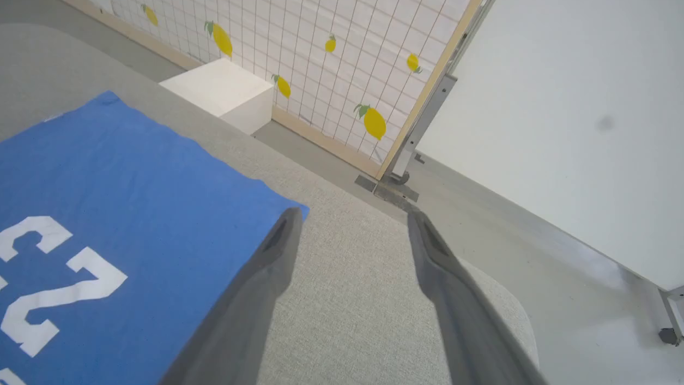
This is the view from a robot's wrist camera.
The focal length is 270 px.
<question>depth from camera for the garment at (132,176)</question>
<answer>32.2 cm</answer>
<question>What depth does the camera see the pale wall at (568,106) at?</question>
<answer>72.9 cm</answer>
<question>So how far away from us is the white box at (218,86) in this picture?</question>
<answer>84.3 cm</answer>
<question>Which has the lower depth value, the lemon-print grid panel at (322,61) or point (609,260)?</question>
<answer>the lemon-print grid panel at (322,61)</answer>
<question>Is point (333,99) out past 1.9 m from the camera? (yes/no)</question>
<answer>no</answer>
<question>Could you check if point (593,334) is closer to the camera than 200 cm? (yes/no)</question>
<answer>yes</answer>
